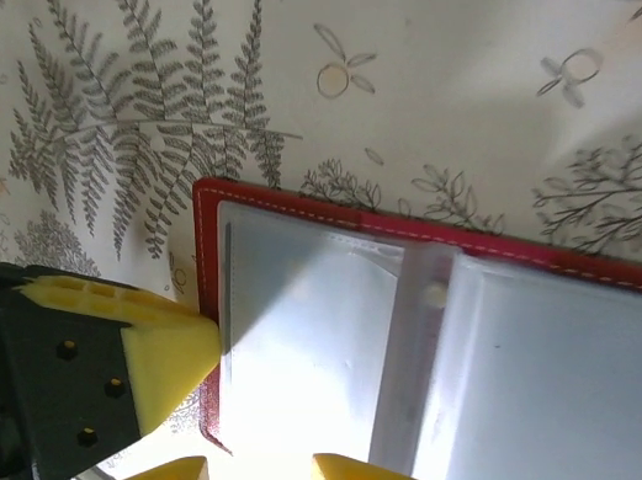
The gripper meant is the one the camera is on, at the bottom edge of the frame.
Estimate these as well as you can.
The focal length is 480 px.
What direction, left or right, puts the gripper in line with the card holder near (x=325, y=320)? right
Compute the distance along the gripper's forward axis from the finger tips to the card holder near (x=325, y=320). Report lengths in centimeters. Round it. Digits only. 5
